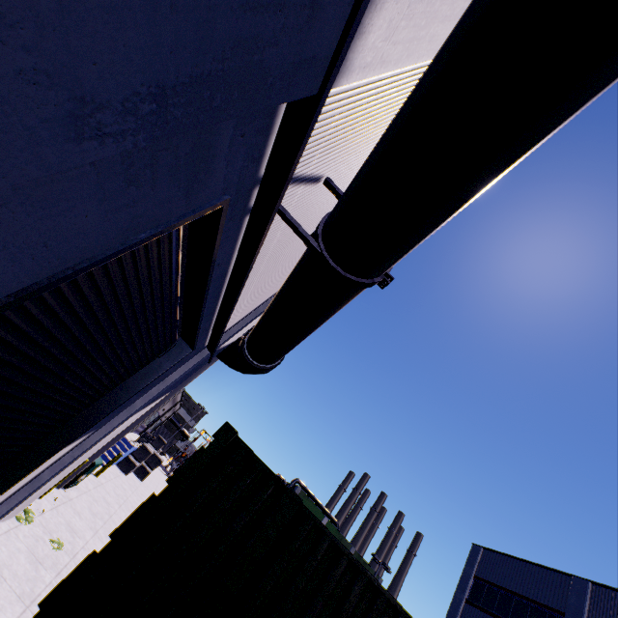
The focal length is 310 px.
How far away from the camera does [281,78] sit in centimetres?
180

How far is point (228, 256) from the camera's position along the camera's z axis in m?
4.06

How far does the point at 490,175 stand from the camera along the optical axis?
242cm

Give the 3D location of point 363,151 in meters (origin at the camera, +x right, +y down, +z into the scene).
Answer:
(0.82, -2.39, 4.67)

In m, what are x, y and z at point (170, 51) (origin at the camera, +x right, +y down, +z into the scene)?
(-0.55, -1.01, 1.22)

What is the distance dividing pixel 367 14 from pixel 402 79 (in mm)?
2055

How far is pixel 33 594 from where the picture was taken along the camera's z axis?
5164mm

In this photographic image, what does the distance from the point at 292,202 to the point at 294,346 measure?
3234 millimetres

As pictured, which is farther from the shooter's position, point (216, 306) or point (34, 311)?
point (216, 306)

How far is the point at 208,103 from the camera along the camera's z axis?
155 cm

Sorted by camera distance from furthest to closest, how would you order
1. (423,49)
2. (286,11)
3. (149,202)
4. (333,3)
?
(423,49) → (149,202) → (333,3) → (286,11)

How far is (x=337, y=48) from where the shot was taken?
192 centimetres

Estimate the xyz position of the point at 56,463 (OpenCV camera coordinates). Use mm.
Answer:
(-5053, 3101, 6184)

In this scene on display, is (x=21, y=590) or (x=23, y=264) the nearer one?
(x=23, y=264)

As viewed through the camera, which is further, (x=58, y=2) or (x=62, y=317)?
(x=62, y=317)

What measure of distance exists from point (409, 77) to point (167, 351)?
21.2ft

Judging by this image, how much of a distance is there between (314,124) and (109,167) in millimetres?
1478

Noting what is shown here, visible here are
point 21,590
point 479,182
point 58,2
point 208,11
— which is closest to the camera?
point 58,2

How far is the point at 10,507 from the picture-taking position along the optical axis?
572 cm

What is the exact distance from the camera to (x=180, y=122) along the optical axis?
1519 mm

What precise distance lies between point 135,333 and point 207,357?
361 centimetres

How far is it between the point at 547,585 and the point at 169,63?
32528 millimetres

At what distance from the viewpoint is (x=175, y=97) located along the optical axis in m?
1.39
